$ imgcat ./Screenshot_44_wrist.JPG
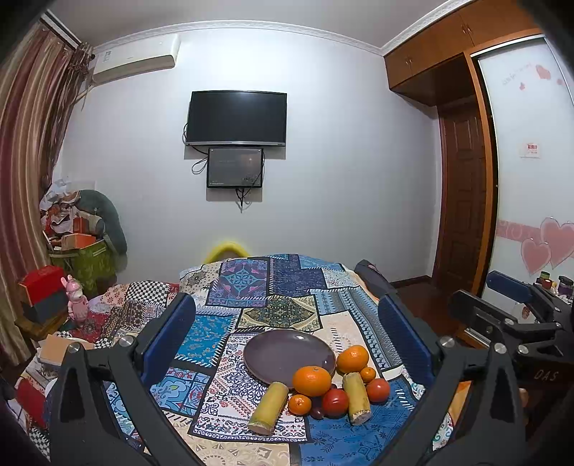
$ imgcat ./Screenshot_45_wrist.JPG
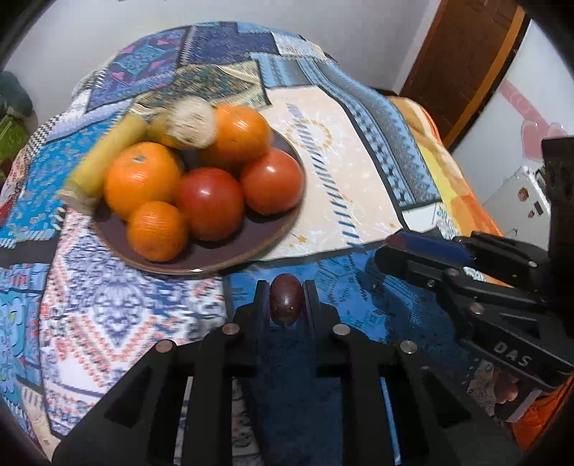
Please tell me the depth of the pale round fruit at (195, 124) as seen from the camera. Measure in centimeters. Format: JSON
{"result_cm": 11}

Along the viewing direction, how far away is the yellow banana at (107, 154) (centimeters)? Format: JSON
{"result_cm": 12}

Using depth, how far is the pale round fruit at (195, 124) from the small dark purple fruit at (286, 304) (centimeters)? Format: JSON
{"result_cm": 12}

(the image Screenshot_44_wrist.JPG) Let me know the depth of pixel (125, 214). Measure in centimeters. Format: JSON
{"result_cm": 138}

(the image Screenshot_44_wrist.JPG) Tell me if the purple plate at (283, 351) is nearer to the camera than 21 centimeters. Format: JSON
{"result": false}

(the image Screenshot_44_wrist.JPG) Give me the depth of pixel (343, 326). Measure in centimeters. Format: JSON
{"result_cm": 54}

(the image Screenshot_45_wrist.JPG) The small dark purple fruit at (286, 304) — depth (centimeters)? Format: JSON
{"result_cm": 11}

